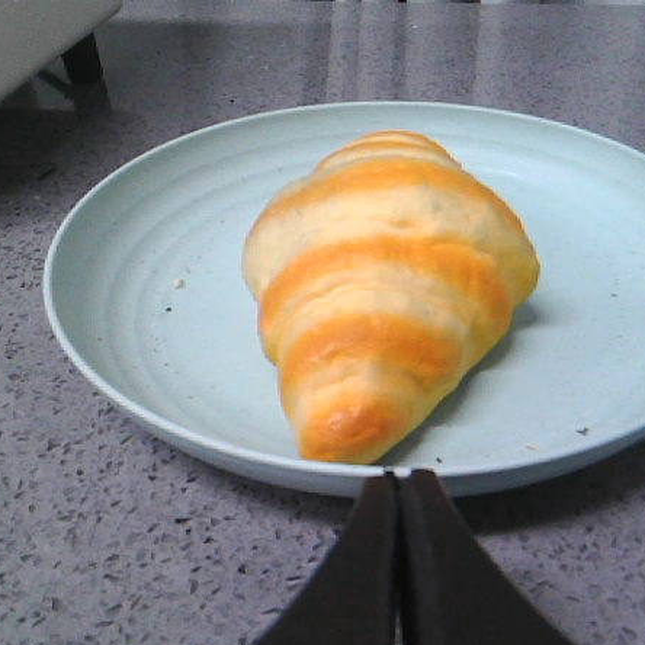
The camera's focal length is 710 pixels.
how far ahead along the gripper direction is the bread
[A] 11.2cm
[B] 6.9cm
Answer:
B
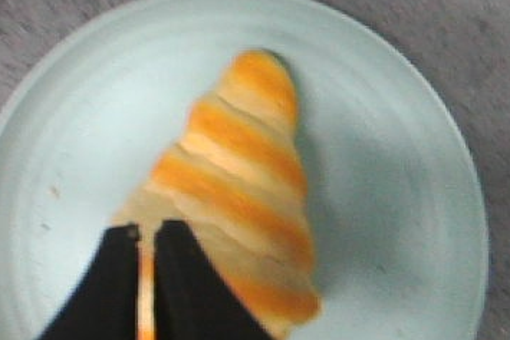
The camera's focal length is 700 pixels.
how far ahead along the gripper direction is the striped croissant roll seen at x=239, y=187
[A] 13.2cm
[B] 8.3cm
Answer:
A
